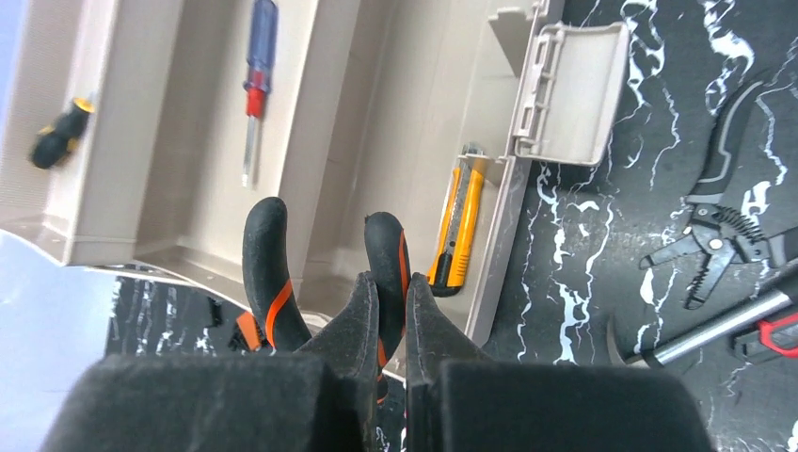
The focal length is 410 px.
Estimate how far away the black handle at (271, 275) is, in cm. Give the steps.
Real size ~ 1.4 cm
Endpoints: (244, 281), (288, 272)
Size in pixels = sqrt((288 - 244)**2 + (281 - 272)**2) = 45 px
Depth = focal length * real size / size in pixels = 410 * 1.4 / 45 = 12.8 cm
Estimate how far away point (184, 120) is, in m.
0.38
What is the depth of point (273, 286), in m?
0.13
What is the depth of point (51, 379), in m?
0.65
